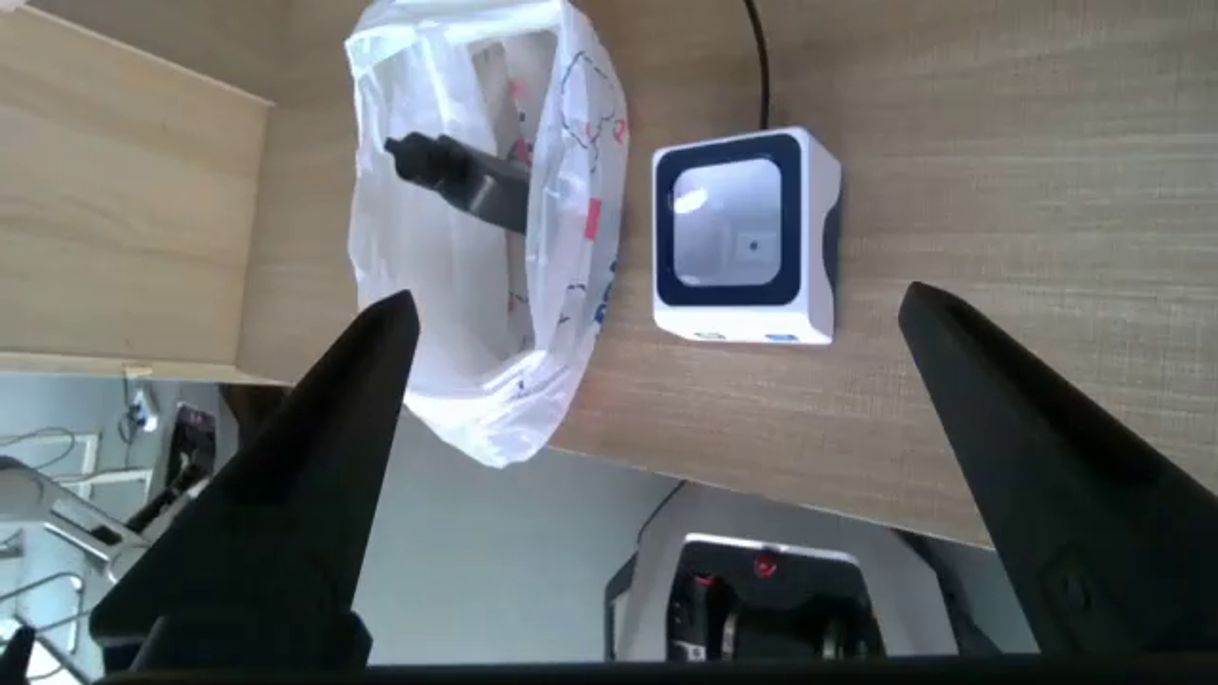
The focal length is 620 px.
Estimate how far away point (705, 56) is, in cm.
42.1
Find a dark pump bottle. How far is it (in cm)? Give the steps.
Position in the image: (457, 176)
Edge pixels: (448, 203), (472, 149)
Apparent size = sqrt((472 - 448)^2 + (203 - 149)^2) = 59 px
True size ≈ 3.8 cm
Depth = focal length * true size / apparent size = 620 * 3.8 / 59 = 39.9 cm
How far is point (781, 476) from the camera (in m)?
0.359
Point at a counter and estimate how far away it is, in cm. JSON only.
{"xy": [1028, 248], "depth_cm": 30.8}
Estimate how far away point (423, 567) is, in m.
1.608
